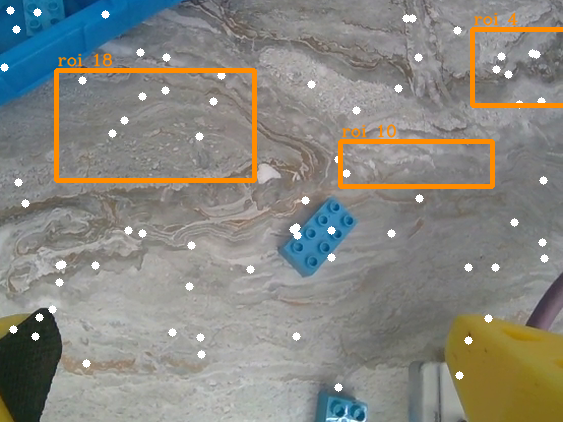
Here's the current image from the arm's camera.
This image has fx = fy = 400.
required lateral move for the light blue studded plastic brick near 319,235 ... right
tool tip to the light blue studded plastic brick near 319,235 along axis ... 0.21 metres
